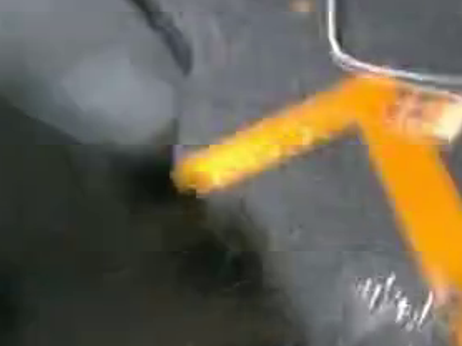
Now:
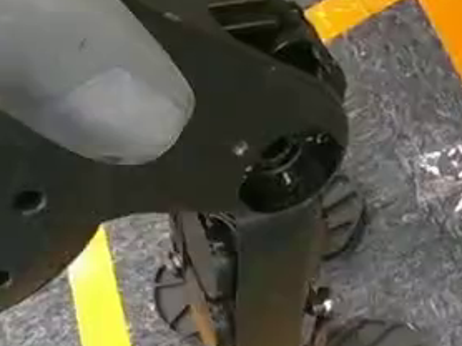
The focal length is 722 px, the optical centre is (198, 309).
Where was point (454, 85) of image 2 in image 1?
[393, 217]
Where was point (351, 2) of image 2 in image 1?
[298, 124]
